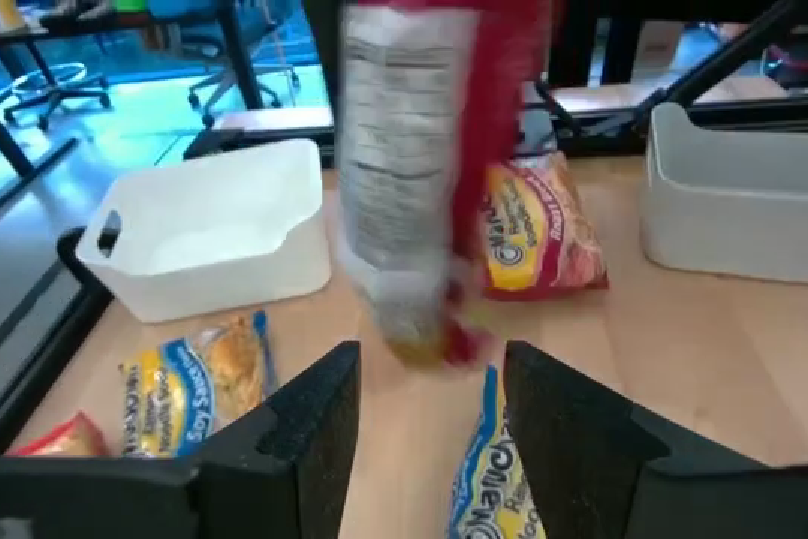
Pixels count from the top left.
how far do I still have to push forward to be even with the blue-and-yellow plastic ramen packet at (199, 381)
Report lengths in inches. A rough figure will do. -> 8 inches.
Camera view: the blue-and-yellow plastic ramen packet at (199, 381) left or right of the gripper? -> Left.
